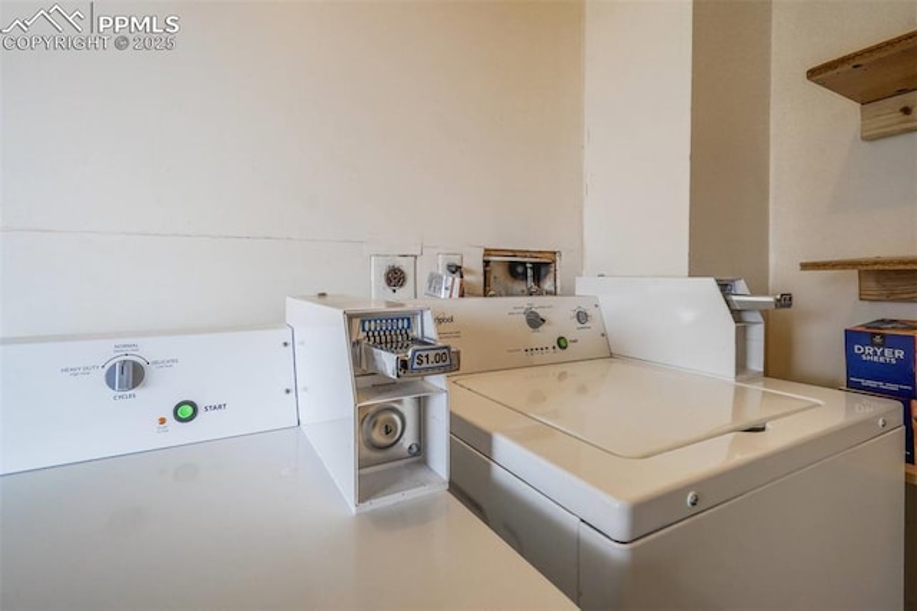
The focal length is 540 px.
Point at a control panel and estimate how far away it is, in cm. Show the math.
Pixel: (520, 330)
Edges: (437, 329), (605, 333)
Apparent size = √((605 - 437)² + (333 - 329)²) = 168 px
True size ≈ 42.0 cm
Distance from the camera = focal length × true size / apparent size = 540 × 42.0 / 168 = 135.0 cm
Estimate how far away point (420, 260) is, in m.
1.498
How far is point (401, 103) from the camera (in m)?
1.474
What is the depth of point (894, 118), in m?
1.338
